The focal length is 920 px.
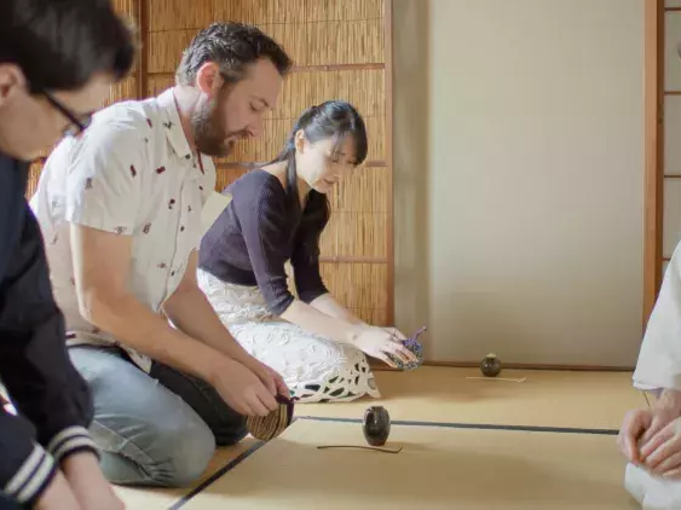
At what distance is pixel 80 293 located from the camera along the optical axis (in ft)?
7.35

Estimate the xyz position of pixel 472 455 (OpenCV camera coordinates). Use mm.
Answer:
(393, 597, 2735)

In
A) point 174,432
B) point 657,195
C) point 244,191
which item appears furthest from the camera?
point 657,195

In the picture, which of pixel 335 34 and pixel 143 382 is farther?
pixel 335 34

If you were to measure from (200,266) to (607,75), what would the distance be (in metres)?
2.41

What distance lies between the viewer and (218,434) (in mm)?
2828

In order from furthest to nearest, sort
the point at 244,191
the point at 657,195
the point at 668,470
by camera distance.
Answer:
the point at 657,195 > the point at 244,191 > the point at 668,470

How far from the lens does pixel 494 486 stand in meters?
2.40

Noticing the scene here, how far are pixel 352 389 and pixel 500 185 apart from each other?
1750 mm

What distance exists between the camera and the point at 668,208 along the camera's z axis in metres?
4.61

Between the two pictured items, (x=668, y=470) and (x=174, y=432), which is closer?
(x=668, y=470)

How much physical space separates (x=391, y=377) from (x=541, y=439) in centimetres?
142

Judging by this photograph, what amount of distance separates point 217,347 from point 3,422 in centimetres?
143

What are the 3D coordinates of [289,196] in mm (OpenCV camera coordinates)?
(-206, -238, 3717)

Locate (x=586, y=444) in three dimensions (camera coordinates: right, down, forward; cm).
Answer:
(77, 59, 287)

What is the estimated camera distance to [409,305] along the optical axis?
503cm

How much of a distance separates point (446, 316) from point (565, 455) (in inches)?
89.8

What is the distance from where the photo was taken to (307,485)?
2411 millimetres

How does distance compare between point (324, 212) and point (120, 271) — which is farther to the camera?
point (324, 212)

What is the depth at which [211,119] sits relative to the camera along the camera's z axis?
8.53ft

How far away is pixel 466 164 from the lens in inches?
194

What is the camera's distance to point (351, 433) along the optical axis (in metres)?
3.00

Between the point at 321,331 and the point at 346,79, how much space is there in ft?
5.48
